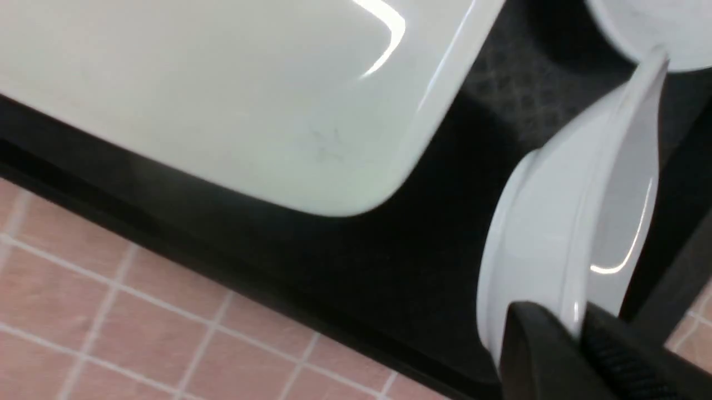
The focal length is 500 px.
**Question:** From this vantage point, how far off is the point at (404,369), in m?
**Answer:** 0.268

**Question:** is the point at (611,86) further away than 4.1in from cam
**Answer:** Yes

